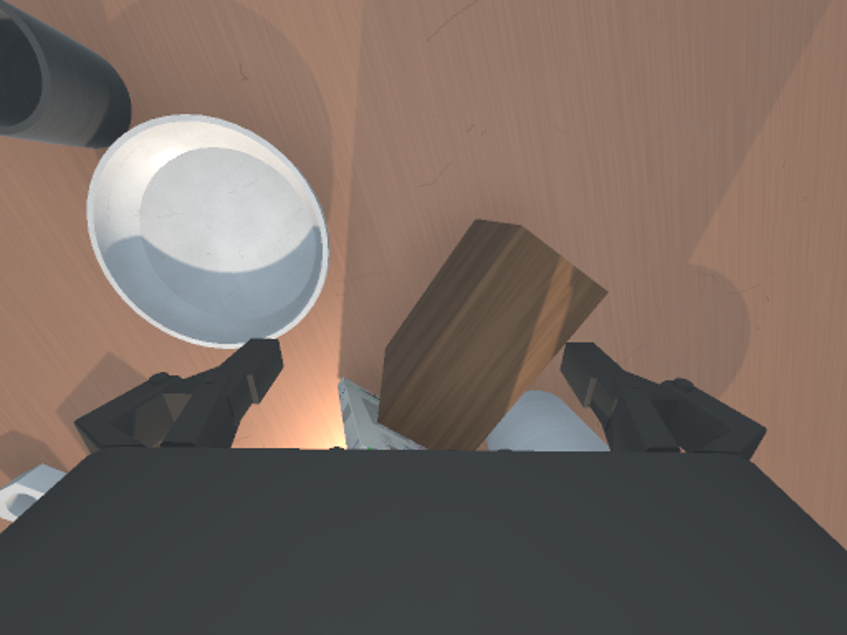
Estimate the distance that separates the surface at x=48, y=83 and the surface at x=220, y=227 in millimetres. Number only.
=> 76
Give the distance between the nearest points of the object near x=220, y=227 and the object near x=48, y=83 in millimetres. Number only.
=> 12
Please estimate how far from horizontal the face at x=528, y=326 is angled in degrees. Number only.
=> 0
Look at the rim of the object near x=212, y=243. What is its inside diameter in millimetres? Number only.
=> 107
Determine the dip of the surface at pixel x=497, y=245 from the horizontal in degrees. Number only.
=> 89
